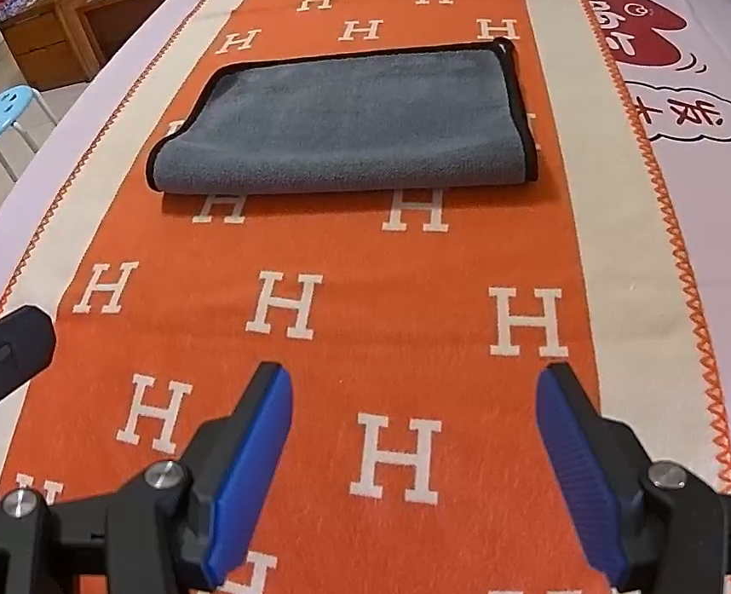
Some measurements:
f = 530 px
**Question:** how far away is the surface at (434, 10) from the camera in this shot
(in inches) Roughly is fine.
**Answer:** 20 inches

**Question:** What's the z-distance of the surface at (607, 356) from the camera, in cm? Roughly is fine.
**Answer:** 27 centimeters

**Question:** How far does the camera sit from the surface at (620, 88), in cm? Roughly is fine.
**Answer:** 40 centimeters

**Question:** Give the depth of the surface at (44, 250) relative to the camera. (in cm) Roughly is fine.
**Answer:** 40 centimeters

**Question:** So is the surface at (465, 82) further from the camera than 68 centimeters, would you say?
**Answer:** No

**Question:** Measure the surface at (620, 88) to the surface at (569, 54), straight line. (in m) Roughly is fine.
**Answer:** 0.07 meters

